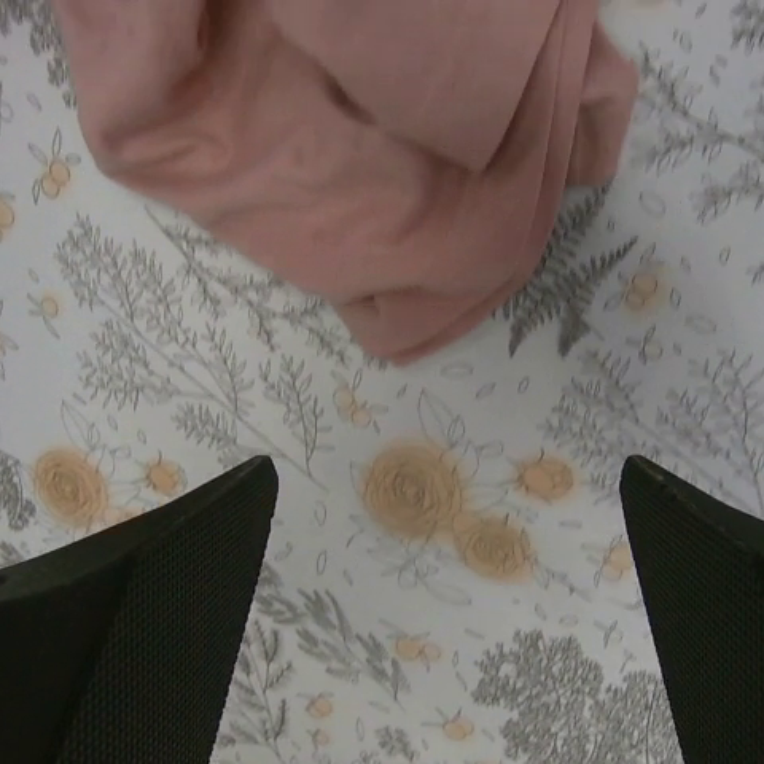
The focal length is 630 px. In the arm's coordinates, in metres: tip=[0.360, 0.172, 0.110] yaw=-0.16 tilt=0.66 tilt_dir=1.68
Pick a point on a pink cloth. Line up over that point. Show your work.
Pink cloth: pixel (382, 150)
Where the gripper would land: (499, 380)
Error right in the image ≈ -0.031 m
Error up in the image ≈ 0.079 m
Image right, in the arm's axes = (cos(yaw), sin(yaw)) = (cos(-0.16), sin(-0.16)) = (0.987, -0.159)
Image up, in the arm's axes = (-sin(yaw), cos(yaw)) = (0.159, 0.987)
Move = error right · image right + error up · image up = -0.031 · (0.987, -0.159) + 0.079 · (0.159, 0.987) = (-0.018, 0.083) m
Goal = tip + move = (0.360, 0.172) + (-0.018, 0.083) = (0.342, 0.255) m
Distance to move = √((-0.018)² + 0.083²) = 0.085 m
Lined up before the move (within 0.02 m)? 0.085 ≥ 0.02, so no
